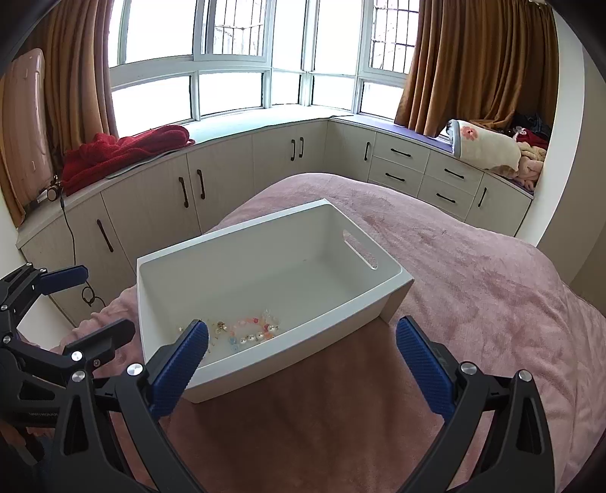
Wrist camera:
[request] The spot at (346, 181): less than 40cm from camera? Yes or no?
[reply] no
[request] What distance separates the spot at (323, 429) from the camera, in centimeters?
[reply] about 20.1cm
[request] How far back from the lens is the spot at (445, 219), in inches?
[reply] about 18.8in
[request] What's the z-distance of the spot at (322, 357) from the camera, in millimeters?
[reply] about 270mm
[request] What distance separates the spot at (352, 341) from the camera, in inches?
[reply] about 11.3in
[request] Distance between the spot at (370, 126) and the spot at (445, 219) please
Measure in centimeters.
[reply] about 108.4cm
